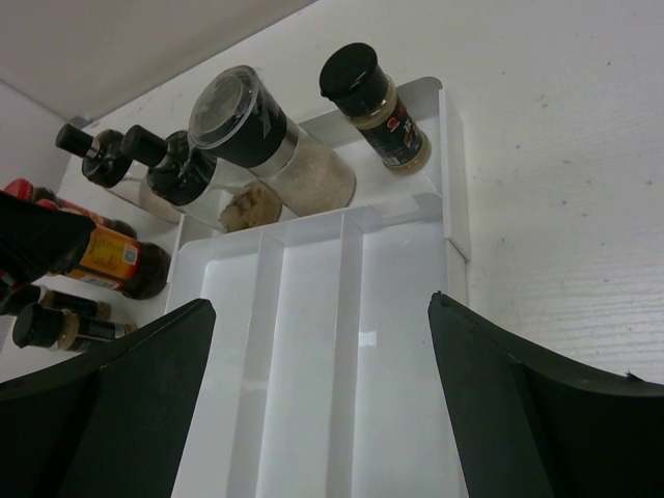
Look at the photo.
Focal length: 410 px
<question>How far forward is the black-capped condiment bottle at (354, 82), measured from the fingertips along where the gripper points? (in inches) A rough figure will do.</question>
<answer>6</answer>
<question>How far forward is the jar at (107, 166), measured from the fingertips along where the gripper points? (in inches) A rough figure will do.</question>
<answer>9</answer>
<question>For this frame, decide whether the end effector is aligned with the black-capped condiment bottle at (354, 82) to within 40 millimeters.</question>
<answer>yes</answer>
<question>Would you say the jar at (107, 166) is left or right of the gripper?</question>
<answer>left</answer>
